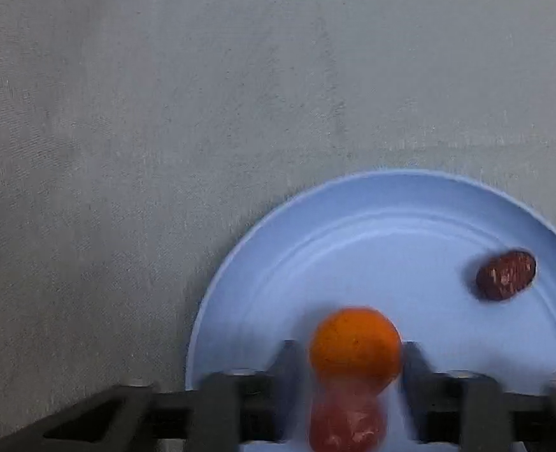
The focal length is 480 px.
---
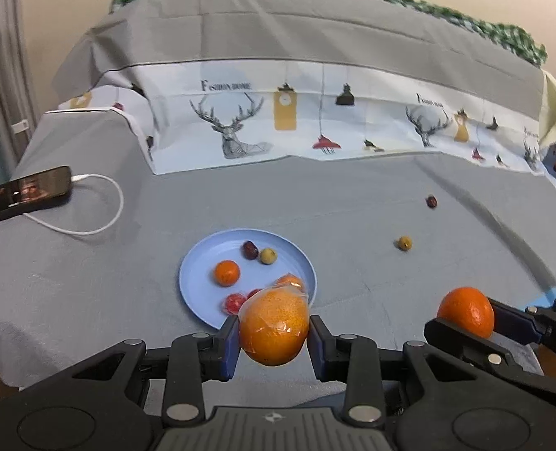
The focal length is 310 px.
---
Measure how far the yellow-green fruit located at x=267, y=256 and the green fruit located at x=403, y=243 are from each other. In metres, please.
0.260

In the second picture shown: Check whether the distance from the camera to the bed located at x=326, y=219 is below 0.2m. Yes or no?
No.

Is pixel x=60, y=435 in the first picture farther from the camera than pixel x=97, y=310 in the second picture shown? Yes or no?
No.

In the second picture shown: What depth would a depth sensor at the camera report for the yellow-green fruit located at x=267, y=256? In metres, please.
0.479

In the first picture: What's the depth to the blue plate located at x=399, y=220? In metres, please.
0.226

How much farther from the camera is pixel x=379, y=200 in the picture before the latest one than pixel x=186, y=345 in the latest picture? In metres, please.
0.135

